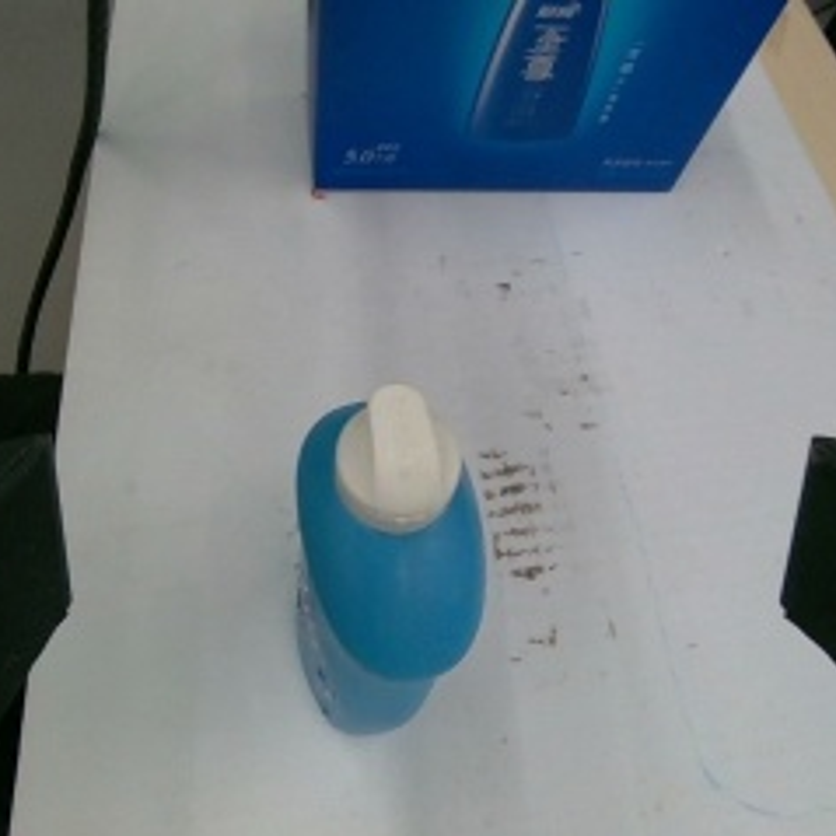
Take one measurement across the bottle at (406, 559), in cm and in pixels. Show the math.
True size ≈ 4.9 cm
Opposite edges: (306, 559), (480, 559)
Apparent size = 480 − 306 = 174 px
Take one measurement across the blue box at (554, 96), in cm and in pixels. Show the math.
True size ≈ 24.3 cm
Opposite edges: (313, 96), (725, 96)
Apparent size = 725 − 313 = 412 px
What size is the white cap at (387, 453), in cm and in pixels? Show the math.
True size ≈ 3.2 cm
Opposite edges: (354, 420), (443, 509)
Apparent size = √((443 − 354)² + (509 − 420)²) = 126 px
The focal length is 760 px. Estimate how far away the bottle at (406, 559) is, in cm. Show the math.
Depth = focal length × true size ÷ apparent size = 760 × 4.9 ÷ 174 = 21.4 cm
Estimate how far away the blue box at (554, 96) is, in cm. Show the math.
Depth = focal length × true size ÷ apparent size = 760 × 24.3 ÷ 412 = 44.8 cm
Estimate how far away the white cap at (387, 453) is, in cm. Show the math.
Depth = focal length × true size ÷ apparent size = 760 × 3.2 ÷ 126 = 19.3 cm
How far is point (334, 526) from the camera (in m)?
0.21
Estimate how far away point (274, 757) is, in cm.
33.2
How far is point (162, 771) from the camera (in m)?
0.33
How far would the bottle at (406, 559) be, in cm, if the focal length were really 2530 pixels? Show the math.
Depth = focal length × true size ÷ apparent size = 2530 × 4.9 ÷ 174 = 71.2 cm
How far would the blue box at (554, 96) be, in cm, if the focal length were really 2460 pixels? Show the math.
Depth = focal length × true size ÷ apparent size = 2460 × 24.3 ÷ 412 = 145.1 cm
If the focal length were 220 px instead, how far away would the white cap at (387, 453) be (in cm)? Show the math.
Depth = focal length × true size ÷ apparent size = 220 × 3.2 ÷ 126 = 5.6 cm
